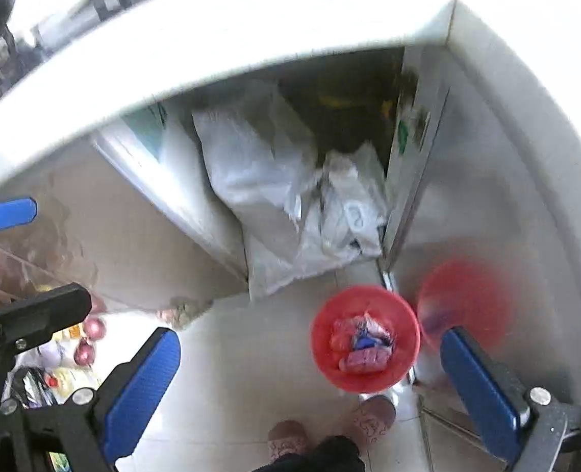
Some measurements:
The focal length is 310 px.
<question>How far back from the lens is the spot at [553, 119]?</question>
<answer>approximately 10.2 centimetres</answer>
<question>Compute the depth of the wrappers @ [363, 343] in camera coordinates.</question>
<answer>approximately 67.0 centimetres</answer>
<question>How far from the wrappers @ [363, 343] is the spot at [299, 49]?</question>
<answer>approximately 63.6 centimetres</answer>
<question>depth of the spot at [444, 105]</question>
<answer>approximately 22.7 centimetres</answer>
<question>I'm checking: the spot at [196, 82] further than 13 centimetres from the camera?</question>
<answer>yep</answer>
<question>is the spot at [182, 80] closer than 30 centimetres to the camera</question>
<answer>yep</answer>
